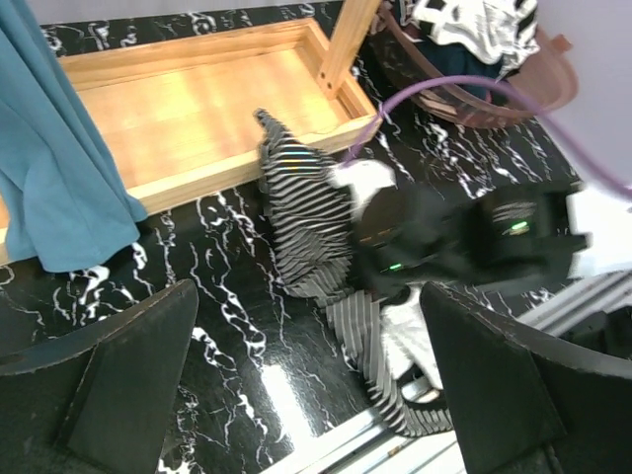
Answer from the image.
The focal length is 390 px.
Point (490, 39) — depth (inches)? No need to be exact. -> Looks like 24 in.
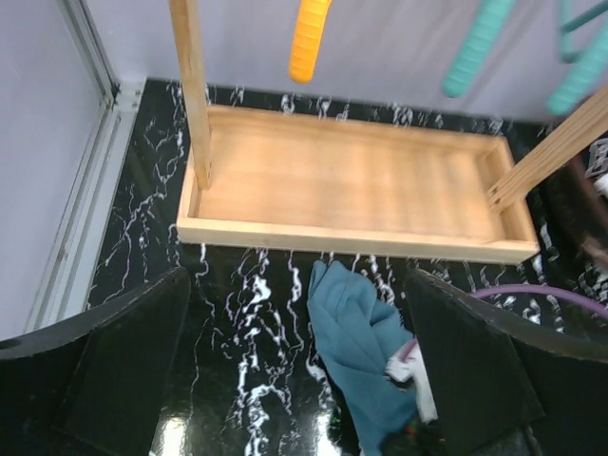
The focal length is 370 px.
Point (167, 21) — depth (inches)? No need to be exact. -> Looks like 24 in.
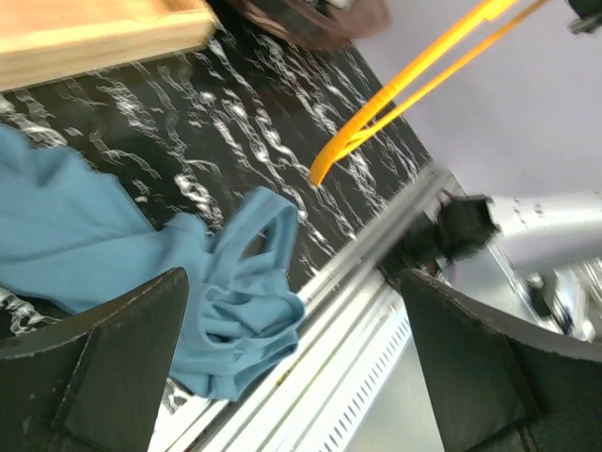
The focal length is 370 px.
Point (426, 162) — depth (inches)? No need to be exact. -> Looks like 32 in.
